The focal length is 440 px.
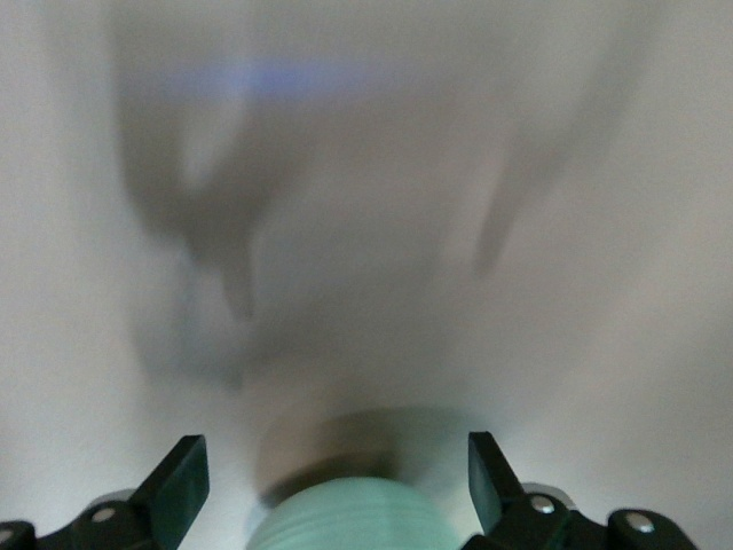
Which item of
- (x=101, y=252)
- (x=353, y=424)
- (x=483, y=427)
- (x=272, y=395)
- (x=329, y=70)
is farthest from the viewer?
(x=483, y=427)

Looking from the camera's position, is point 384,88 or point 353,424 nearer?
point 384,88

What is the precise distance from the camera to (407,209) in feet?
0.519

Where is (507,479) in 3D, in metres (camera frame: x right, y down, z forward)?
(0.037, 0.054, 0.116)

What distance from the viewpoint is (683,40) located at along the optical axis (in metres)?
0.139

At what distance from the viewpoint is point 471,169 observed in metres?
0.153

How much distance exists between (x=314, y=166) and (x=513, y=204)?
75mm

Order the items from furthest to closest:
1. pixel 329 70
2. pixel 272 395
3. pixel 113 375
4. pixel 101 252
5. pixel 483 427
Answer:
pixel 483 427, pixel 272 395, pixel 113 375, pixel 101 252, pixel 329 70

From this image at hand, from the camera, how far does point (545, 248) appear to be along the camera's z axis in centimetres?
17.9

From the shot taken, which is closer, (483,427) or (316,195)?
(316,195)

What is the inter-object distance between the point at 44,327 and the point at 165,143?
88 mm

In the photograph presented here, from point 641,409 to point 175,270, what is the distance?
0.267m

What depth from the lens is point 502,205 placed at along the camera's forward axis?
164mm

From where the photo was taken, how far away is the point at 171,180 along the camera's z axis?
13.7cm

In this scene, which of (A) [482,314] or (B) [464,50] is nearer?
(B) [464,50]

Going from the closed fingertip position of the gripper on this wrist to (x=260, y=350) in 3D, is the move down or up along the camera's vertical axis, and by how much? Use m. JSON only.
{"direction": "up", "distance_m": 0.029}

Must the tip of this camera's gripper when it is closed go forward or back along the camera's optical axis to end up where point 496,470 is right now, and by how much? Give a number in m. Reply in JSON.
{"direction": "back", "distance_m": 0.043}

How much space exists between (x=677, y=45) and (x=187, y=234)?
17.0 cm

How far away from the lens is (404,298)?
0.597 feet

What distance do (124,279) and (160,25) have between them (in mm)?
84

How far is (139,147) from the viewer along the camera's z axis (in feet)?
0.427

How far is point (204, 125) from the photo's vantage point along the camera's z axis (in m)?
0.130

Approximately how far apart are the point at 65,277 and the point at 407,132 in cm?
12.6

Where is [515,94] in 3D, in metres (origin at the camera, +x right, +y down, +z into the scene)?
(0.047, -0.058, 0.141)

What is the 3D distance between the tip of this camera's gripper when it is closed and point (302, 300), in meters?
0.054

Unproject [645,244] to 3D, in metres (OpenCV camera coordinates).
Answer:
(0.118, -0.014, 0.188)

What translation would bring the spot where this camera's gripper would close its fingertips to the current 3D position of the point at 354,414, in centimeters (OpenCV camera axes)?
(0.3, 0.9, 5.6)
